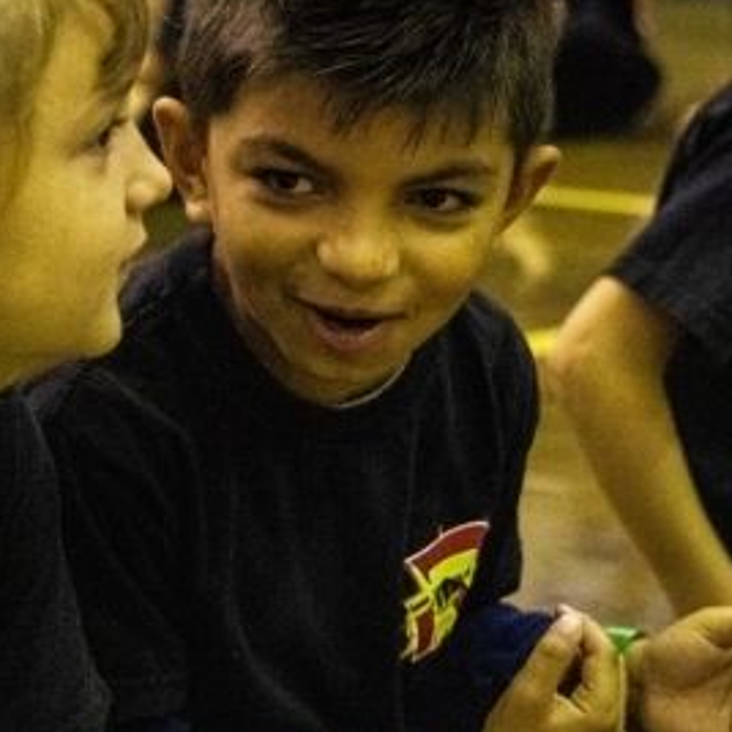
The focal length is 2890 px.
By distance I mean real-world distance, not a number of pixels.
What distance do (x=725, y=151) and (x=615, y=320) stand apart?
0.14 m

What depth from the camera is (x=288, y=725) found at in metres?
1.48

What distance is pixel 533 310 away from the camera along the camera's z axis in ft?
9.96

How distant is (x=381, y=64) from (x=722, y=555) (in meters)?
0.56

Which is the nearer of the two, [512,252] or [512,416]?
[512,416]

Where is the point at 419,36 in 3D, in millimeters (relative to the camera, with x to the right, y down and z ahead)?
(25, -158, 1390)

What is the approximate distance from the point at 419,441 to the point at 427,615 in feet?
0.31

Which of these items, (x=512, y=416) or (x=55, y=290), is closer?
(x=55, y=290)

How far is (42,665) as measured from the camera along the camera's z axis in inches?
51.8

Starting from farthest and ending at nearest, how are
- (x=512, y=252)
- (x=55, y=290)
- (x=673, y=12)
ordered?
(x=673, y=12)
(x=512, y=252)
(x=55, y=290)

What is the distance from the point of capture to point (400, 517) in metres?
1.49

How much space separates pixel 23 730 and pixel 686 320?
0.63 m

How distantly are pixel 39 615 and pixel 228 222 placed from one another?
233mm

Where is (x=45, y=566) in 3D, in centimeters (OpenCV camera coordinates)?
(-15, 9, 131)

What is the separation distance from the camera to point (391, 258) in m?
1.39

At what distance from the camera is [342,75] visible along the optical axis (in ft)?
4.54

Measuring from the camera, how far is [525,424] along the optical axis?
1.59m

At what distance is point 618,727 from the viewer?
5.00ft

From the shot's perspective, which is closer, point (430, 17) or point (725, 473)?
point (430, 17)

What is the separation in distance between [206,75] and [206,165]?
0.05 meters

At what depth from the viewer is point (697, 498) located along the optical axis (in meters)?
1.88

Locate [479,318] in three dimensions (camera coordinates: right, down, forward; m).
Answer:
(0.06, -0.03, 1.57)

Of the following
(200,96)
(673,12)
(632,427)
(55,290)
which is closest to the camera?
(55,290)
